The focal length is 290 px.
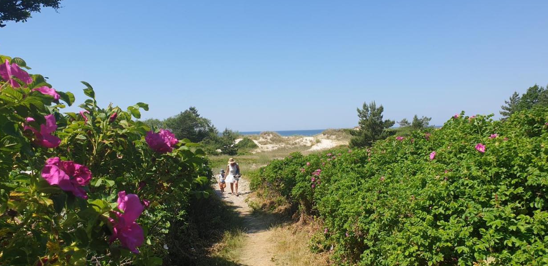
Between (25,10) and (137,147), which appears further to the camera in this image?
(25,10)

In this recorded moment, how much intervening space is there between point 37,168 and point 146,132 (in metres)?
0.51

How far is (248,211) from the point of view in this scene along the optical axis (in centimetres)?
861

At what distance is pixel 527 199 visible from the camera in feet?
7.23

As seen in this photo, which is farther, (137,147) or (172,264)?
(172,264)

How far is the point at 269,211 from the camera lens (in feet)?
26.2

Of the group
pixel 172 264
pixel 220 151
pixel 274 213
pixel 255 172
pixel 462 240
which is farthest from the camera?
pixel 220 151

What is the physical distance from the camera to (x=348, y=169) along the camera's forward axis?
16.0 feet

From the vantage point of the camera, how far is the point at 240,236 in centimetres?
611

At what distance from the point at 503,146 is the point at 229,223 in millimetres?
5778

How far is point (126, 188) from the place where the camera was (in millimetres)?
1485

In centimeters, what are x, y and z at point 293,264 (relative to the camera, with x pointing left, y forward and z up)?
(-30, 450, -203)

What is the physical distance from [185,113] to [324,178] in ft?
104

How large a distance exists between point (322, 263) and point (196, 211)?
323cm

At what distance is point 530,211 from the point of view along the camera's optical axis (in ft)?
7.21

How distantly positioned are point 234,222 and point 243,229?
556mm

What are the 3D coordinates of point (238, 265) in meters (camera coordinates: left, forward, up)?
(0.58, 4.85, -2.21)

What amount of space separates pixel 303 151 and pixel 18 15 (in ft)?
99.5

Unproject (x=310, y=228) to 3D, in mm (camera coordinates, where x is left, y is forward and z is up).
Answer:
(-706, 5575, -1833)

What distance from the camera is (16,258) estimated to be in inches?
37.9

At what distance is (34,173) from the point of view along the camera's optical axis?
942 mm

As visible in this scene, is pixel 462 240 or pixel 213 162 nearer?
pixel 462 240

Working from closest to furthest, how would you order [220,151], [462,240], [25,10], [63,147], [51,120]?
1. [51,120]
2. [63,147]
3. [462,240]
4. [25,10]
5. [220,151]
